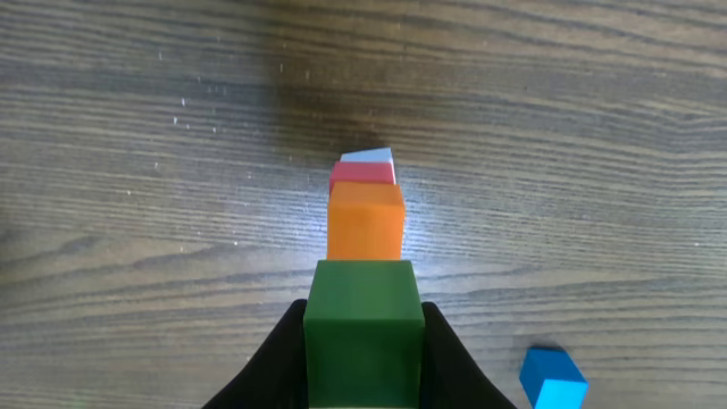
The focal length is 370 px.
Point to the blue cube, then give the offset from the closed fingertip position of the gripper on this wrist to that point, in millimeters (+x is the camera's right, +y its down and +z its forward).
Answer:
(553, 378), offset (110, 67, 112)

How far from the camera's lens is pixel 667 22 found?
17.2 centimetres

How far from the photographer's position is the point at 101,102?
0.621 ft

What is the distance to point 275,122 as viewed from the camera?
191 millimetres

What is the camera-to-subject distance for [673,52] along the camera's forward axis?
17.7 centimetres

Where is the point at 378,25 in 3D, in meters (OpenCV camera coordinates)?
(0.008, -0.087, 0.176)

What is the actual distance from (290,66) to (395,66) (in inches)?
2.04

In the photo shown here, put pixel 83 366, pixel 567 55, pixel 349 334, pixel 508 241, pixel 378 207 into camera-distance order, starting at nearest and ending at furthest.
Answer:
pixel 349 334, pixel 378 207, pixel 567 55, pixel 508 241, pixel 83 366

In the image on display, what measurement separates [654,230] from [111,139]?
0.30 meters

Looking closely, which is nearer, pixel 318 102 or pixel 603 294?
pixel 318 102

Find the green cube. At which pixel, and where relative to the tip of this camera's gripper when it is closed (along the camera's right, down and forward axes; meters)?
(364,324), offset (0.000, -0.005, -0.017)

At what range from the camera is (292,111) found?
0.620 ft

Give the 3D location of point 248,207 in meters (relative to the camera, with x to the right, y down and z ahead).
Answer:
(-0.063, -0.001, 0.206)

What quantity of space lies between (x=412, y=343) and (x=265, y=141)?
0.14m

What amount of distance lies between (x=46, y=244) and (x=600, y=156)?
1.031 ft

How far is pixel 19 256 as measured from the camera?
21.9 centimetres

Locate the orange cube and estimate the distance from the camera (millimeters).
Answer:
(366, 222), 127 millimeters

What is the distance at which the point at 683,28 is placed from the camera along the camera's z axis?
0.17 metres

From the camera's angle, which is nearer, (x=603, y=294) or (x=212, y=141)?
(x=212, y=141)

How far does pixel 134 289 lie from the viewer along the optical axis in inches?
8.85
